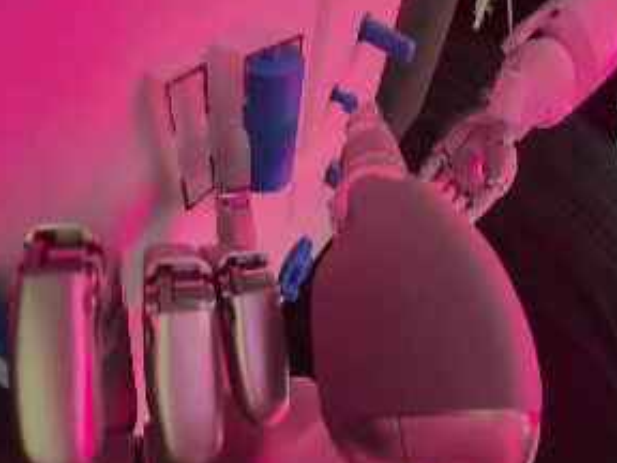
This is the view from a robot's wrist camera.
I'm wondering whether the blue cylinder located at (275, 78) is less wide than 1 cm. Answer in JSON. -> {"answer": false}
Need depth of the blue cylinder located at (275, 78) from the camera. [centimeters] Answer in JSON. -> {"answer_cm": 11.5}
